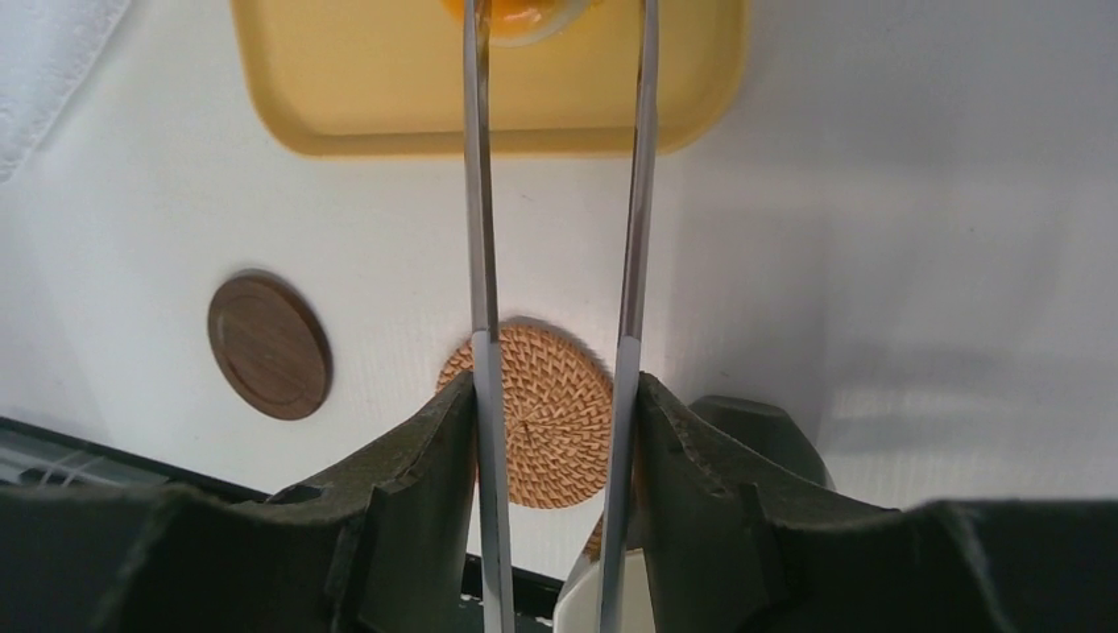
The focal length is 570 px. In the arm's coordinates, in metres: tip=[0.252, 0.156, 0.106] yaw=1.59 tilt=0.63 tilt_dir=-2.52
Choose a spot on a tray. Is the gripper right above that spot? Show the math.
Tray: pixel (351, 60)
Spot straight below the gripper: (649, 275)
Gap right in the image: about -0.137 m
Gap up in the image: about 0.083 m
Image right, in the arm's axes = (cos(yaw), sin(yaw)) = (cos(1.59), sin(1.59)) = (-0.019, 1.000)
Image up, in the arm's axes = (-sin(yaw), cos(yaw)) = (-1.000, -0.019)
Move = gap right * image right + gap up * image up = -0.137 * (-0.019, 1.000) + 0.083 * (-1.000, -0.019) = (-0.080, -0.139) m
New position = tip + move = (0.252, 0.156) + (-0.080, -0.139) = (0.172, 0.017) m
Distance to move = sqrt((-0.080)^2 + (-0.139)^2) = 0.160 m
Lined up (within 0.02 m)? 0.160 >= 0.02, so no
